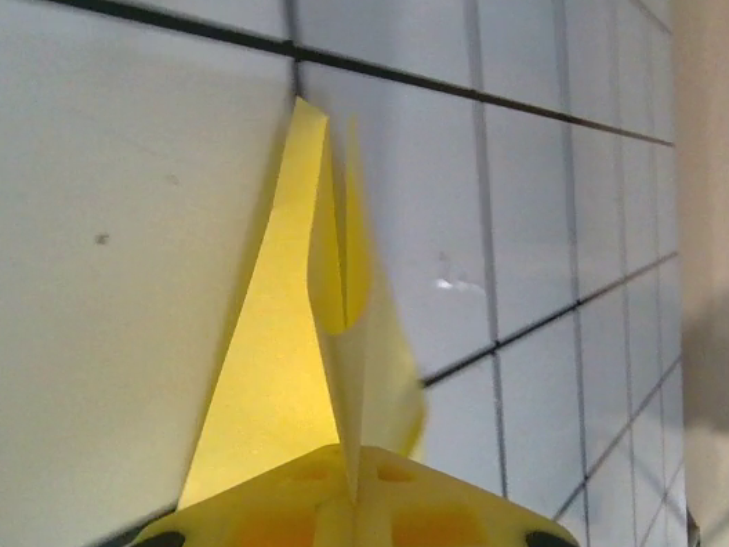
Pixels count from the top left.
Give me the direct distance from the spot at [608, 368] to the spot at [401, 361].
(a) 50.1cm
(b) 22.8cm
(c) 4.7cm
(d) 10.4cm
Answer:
(b) 22.8cm
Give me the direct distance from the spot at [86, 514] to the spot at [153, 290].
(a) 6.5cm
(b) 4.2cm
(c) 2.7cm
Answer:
(b) 4.2cm
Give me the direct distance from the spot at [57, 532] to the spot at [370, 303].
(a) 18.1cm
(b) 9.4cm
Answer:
(b) 9.4cm
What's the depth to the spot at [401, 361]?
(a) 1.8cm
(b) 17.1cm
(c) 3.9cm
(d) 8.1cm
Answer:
(b) 17.1cm
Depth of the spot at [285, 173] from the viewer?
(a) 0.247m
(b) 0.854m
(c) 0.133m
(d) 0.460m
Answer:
(c) 0.133m
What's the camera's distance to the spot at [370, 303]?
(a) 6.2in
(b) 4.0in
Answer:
(a) 6.2in
